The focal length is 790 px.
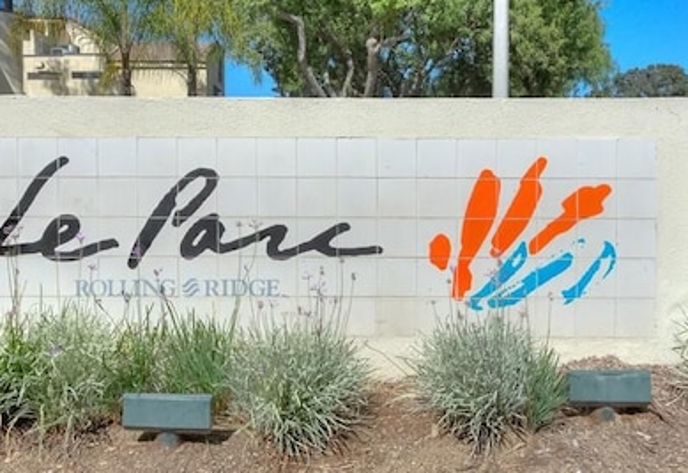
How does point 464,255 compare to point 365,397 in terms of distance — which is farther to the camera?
point 464,255

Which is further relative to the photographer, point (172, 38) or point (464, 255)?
point (172, 38)

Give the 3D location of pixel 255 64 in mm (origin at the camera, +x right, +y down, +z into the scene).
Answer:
(-2605, -5037, 23182)

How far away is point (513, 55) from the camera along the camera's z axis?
24.2 m

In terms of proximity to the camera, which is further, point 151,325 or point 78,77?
point 78,77

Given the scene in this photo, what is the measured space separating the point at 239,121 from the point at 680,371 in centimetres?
329

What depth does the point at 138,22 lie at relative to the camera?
19.0 meters

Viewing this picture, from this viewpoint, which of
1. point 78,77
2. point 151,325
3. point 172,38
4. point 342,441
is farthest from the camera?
point 78,77

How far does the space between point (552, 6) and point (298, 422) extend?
2394cm

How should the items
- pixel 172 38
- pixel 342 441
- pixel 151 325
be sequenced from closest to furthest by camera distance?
1. pixel 342 441
2. pixel 151 325
3. pixel 172 38

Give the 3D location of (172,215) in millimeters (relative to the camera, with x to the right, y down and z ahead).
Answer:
(-1223, -151, 5590)

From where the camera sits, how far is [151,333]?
469 cm

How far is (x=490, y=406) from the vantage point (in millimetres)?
4029

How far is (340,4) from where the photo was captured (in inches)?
776

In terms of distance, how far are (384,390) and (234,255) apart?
149cm

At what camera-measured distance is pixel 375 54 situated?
20014mm

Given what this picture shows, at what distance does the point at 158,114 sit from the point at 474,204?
7.65ft

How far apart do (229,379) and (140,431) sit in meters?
0.53

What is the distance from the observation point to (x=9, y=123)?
5.57 metres

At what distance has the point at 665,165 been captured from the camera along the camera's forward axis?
5.67 m

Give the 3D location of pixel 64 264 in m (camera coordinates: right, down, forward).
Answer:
(-2.00, 0.20, 5.60)

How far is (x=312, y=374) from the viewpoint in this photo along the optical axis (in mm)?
4058

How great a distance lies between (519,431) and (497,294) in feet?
5.28
